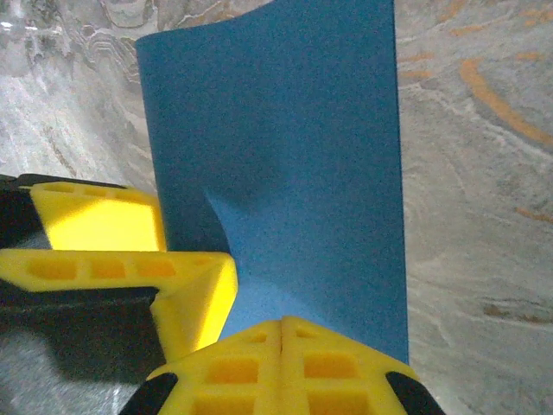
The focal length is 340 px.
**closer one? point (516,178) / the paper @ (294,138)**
point (516,178)

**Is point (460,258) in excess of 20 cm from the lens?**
no

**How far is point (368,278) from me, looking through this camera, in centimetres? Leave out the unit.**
8.9

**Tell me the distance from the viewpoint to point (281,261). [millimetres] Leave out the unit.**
107

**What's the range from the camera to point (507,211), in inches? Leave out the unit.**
2.5

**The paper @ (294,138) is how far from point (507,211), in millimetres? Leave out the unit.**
53

